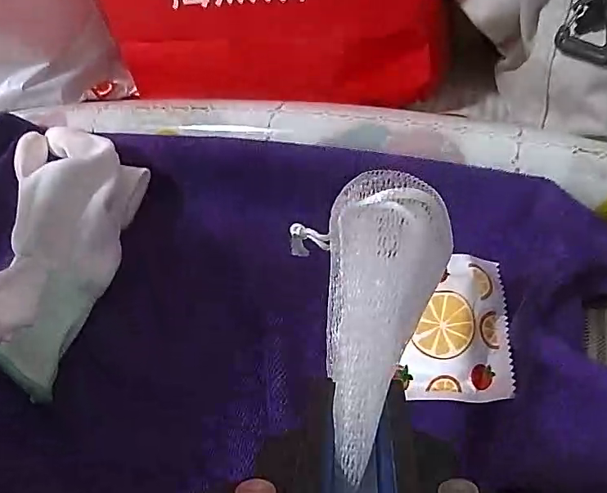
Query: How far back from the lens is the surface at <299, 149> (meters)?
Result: About 0.241 meters.
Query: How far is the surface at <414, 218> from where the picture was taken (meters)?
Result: About 0.134 meters.
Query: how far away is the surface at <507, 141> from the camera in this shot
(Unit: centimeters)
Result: About 22.1 centimeters.
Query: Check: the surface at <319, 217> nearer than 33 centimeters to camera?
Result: Yes.
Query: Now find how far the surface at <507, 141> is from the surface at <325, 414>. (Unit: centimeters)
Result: About 17.4 centimeters.
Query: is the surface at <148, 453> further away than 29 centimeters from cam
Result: No.
